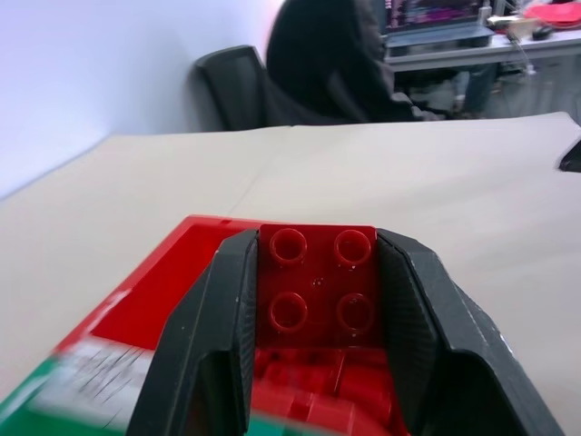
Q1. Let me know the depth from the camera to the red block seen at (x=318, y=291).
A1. ~8.9 cm

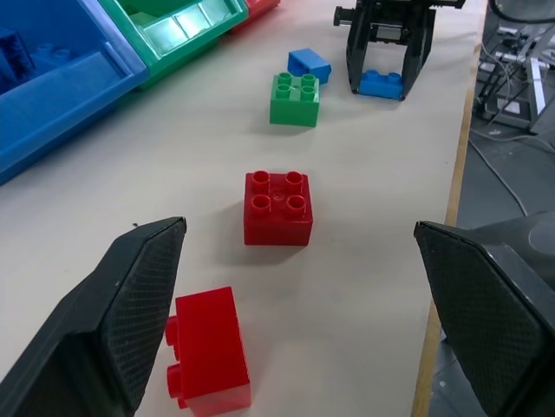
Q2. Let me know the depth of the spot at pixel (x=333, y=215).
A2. ~17.2 cm

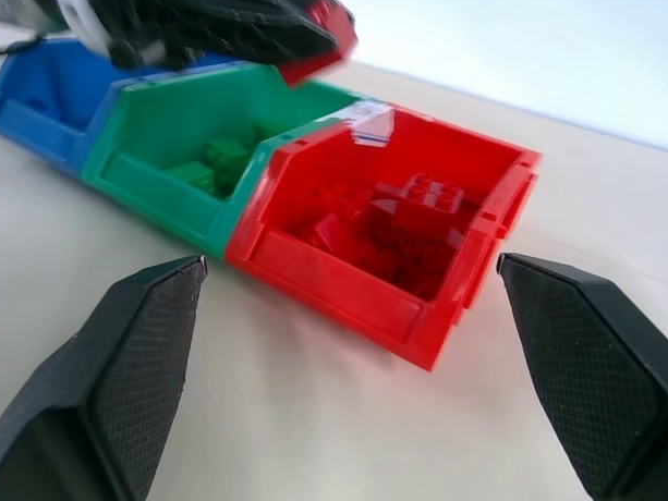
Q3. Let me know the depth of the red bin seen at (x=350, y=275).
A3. ~21.1 cm

